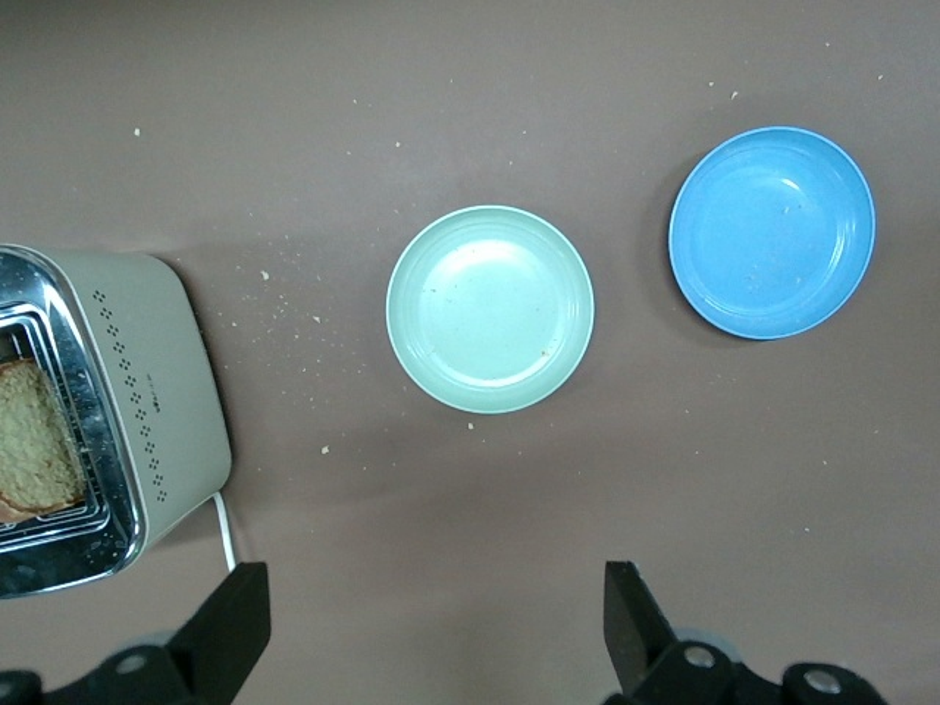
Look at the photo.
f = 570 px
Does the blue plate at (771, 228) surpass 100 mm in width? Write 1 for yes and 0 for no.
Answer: 1
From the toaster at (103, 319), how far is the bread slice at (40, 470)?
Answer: around 112 mm
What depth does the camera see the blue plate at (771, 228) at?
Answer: around 548 mm
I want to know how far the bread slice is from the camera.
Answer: around 388 mm
